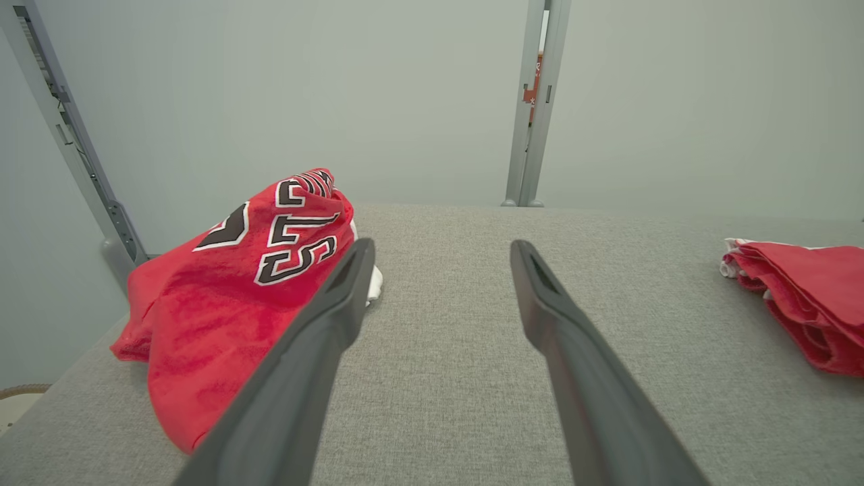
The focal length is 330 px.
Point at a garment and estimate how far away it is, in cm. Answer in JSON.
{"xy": [220, 294], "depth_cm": 22.1}
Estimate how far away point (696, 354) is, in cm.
23.8
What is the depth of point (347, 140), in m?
0.736
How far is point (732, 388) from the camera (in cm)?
21.4
